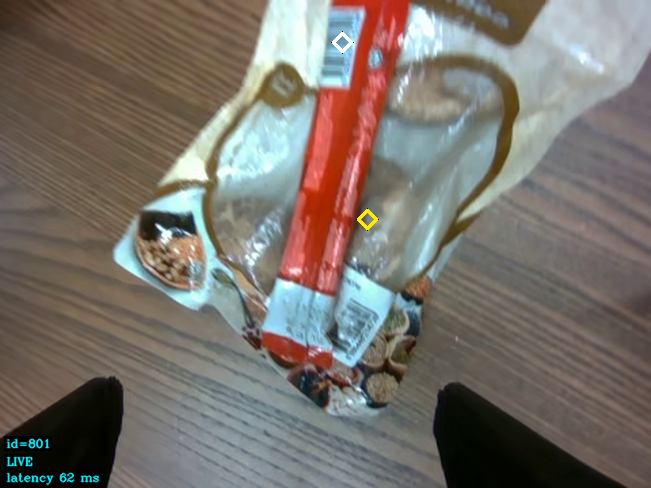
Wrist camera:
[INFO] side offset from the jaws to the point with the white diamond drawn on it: Right by 2.4 cm.
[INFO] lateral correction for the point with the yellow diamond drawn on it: Right by 3.5 cm.
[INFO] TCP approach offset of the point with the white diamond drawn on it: 12.5 cm.
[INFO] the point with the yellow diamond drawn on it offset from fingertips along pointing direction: 9.8 cm.
